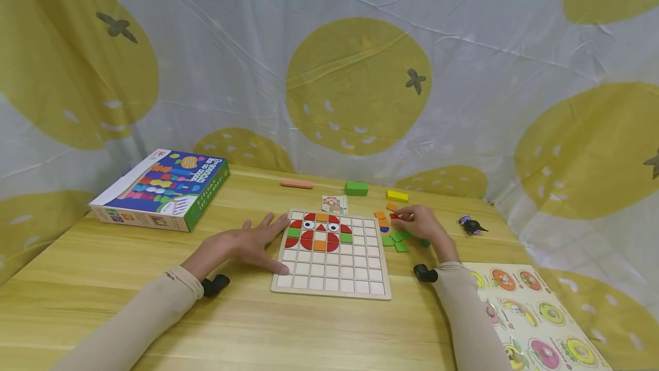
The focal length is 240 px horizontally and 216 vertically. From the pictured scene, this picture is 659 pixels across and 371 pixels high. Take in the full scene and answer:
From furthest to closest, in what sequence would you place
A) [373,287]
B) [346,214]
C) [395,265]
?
[346,214] → [395,265] → [373,287]

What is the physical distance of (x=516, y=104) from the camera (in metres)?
0.551

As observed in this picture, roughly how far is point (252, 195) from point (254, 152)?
0.141m

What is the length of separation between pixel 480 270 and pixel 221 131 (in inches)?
28.43

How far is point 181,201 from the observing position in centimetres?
49.1

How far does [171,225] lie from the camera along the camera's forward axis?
0.481 meters

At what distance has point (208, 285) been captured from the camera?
407mm

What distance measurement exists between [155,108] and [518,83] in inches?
32.45

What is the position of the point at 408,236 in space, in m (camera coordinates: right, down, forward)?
(0.173, 0.135, 0.588)

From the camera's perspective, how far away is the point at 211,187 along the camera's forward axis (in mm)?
567

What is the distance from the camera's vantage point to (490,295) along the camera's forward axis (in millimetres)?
494

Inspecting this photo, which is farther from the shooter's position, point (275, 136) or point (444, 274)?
point (275, 136)

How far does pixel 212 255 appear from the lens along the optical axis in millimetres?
363

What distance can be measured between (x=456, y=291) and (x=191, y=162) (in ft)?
2.090

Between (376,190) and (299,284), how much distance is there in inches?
15.03

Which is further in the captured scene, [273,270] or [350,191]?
[350,191]

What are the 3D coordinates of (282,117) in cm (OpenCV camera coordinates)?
(-13.3, -18.5, 59.3)

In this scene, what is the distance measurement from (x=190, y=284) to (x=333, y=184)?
1.468 feet

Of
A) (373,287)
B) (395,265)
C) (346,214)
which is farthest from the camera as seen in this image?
(346,214)

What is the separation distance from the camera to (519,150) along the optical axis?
636 mm

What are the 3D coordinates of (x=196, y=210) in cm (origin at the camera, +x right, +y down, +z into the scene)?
(-29.4, 5.7, 50.8)

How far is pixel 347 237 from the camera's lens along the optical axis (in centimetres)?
54.7
